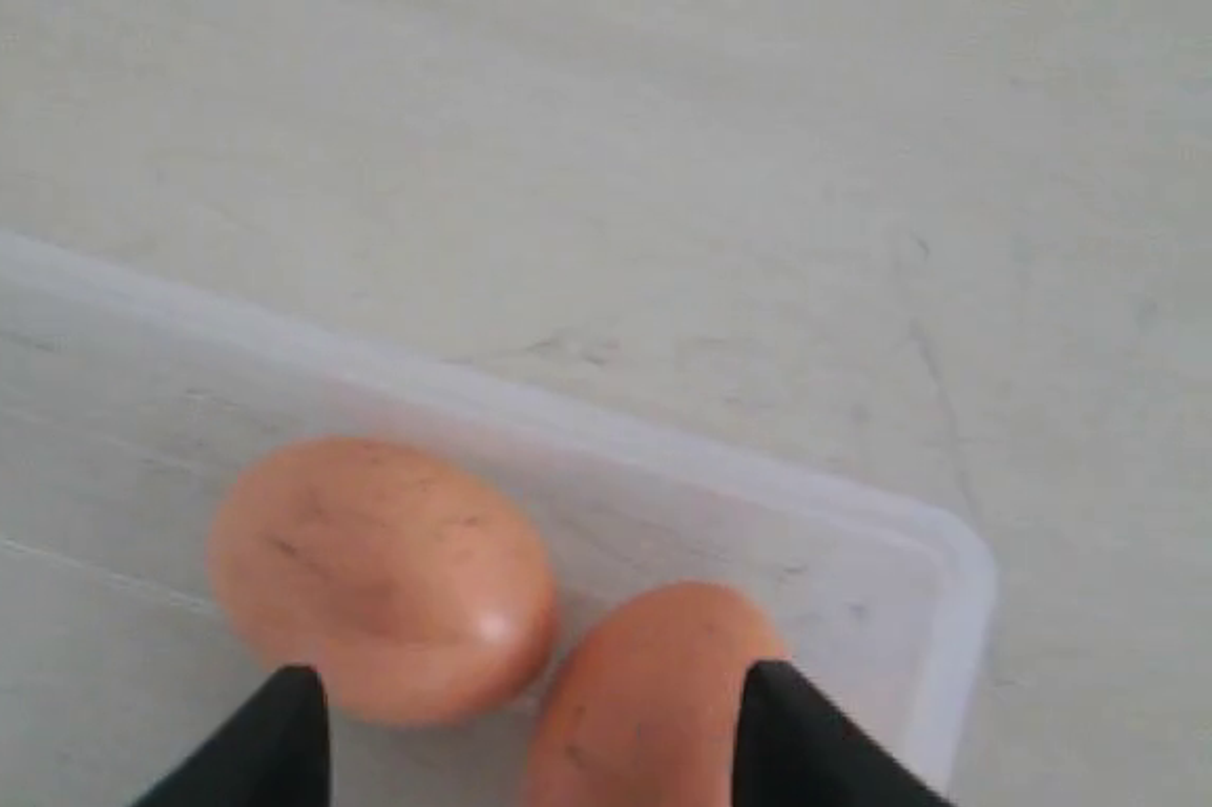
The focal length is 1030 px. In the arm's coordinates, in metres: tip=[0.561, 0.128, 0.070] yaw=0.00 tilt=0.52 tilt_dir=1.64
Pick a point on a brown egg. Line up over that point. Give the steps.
Brown egg: pixel (368, 562)
Spot straight below the gripper: (538, 746)
Error right in the image ≈ -0.026 m
Error up in the image ≈ 0.027 m
Image right, in the arm's axes = (cos(yaw), sin(yaw)) = (cos(0.00), sin(0.00)) = (1.000, 0.000)
Image up, in the arm's axes = (-sin(yaw), cos(yaw)) = (0.000, 1.000)
Move = error right × image right + error up × image up = -0.026 × (1.000, 0.000) + 0.027 × (0.000, 1.000) = (-0.026, 0.027) m
New position = tip + move = (0.561, 0.128) + (-0.026, 0.027) = (0.535, 0.155) m
Length of the move = √((-0.026)² + 0.027²) = 0.037 m
Lined up before the move (within 0.02 m)? 0.037 ≥ 0.02, so no
